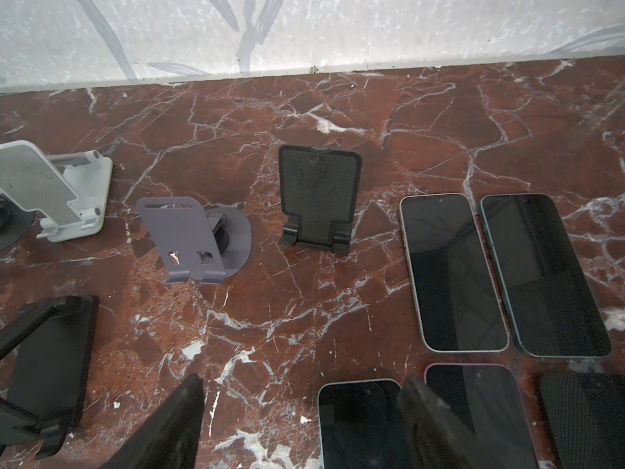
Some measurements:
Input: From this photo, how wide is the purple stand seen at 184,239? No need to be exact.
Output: 10 cm
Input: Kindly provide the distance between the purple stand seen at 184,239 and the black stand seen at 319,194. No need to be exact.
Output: Around 12 cm, point to point.
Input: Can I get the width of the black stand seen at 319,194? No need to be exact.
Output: The black stand seen at 319,194: about 7 cm.
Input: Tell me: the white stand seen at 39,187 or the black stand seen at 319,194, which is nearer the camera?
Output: Pretty sure it's the black stand.
